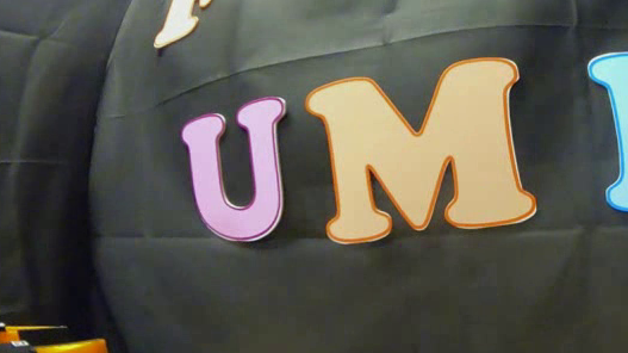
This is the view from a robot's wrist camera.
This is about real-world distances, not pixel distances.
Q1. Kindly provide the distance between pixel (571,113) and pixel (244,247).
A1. roughly 0.674 metres

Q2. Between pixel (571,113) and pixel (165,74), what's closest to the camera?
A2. pixel (571,113)

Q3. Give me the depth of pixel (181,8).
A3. roughly 1.022 metres

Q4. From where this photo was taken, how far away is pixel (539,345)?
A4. roughly 0.500 metres

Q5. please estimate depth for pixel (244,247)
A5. roughly 0.804 metres

